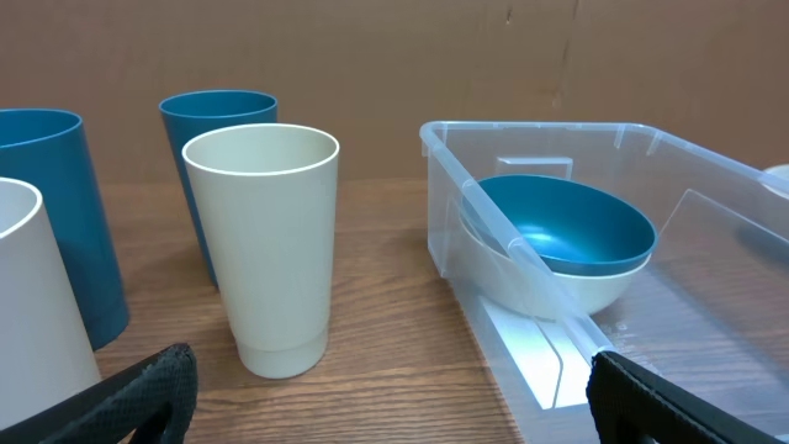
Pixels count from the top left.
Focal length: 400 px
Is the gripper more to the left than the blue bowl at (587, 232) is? Yes
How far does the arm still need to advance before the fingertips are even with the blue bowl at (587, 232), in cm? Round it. 29 cm
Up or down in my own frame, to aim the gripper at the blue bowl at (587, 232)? Down
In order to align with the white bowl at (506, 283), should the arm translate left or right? Right
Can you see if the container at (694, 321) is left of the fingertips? No
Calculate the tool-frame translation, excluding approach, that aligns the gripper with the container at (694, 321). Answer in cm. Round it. 28 cm to the right and 17 cm down
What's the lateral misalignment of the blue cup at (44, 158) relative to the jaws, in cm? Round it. 21 cm to the left
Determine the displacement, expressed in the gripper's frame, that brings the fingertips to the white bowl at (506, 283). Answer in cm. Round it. 7 cm to the right, 8 cm down and 15 cm forward
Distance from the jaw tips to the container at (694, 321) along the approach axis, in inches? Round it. 9 in
